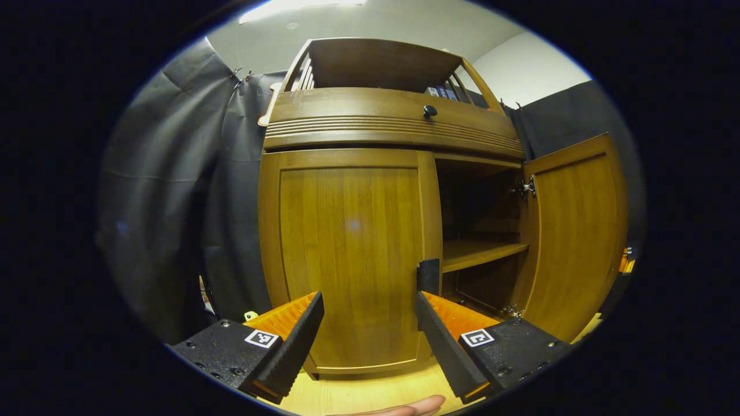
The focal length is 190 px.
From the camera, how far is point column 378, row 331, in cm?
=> It's roughly 24.7 cm from the lens.
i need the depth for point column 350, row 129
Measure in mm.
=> Looks like 263 mm.
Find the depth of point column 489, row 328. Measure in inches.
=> Close to 2.5 in.
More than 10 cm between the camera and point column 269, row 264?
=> Yes.
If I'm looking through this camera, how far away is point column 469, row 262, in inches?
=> About 11.8 in.
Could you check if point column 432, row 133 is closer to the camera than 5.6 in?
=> No.
